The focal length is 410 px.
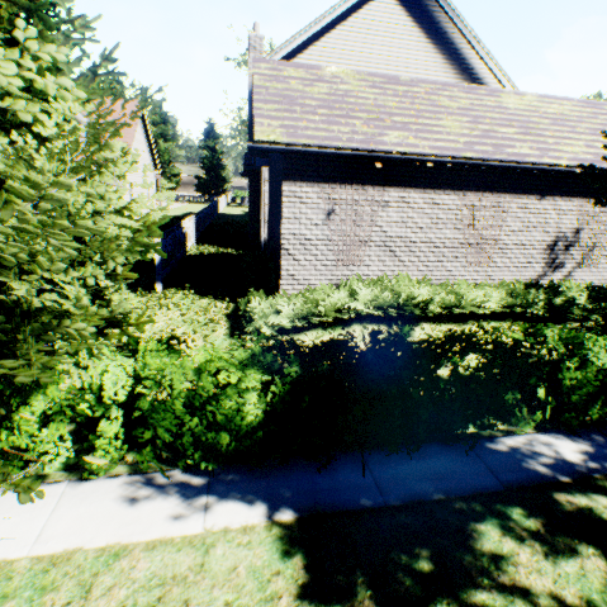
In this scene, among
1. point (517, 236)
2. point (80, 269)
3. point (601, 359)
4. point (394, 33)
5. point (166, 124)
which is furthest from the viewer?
point (166, 124)

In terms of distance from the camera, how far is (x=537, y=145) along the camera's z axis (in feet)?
31.6

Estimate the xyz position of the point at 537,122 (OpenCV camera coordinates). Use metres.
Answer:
(6.54, -5.06, 10.38)

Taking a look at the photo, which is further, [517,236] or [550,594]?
[517,236]

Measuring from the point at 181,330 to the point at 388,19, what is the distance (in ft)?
46.2

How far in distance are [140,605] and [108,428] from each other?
2.01m

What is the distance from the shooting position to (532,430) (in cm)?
691

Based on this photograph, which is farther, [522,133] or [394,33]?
[394,33]

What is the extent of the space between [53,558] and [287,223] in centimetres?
658

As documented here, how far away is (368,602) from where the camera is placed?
4.12 metres

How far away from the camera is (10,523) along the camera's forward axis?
5172 mm

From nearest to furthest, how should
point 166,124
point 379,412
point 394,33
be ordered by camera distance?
point 379,412
point 394,33
point 166,124

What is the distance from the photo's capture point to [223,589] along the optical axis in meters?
4.30

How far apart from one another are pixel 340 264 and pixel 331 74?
5.28 meters

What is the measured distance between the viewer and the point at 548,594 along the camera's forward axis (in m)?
4.11

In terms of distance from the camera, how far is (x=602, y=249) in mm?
10316

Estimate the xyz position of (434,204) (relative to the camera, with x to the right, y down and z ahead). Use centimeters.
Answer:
(317, -240, 934)

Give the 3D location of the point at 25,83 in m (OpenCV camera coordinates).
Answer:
(-3.38, -2.74, 5.17)

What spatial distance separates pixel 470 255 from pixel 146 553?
8.70 meters

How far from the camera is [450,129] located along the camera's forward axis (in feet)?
31.1

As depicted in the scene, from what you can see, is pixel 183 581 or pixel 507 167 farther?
pixel 507 167

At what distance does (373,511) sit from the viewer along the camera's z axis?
523 cm

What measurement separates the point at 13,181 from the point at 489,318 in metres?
9.52
